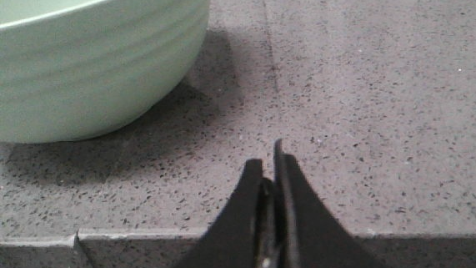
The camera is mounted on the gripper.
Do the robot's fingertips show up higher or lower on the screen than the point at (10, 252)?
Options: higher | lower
higher
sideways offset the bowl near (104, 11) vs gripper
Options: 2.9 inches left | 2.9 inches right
2.9 inches left
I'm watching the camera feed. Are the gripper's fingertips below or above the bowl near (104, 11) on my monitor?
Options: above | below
below
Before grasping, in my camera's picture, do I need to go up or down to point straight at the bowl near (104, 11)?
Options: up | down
up
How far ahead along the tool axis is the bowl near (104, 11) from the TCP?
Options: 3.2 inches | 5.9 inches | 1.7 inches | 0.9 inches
3.2 inches
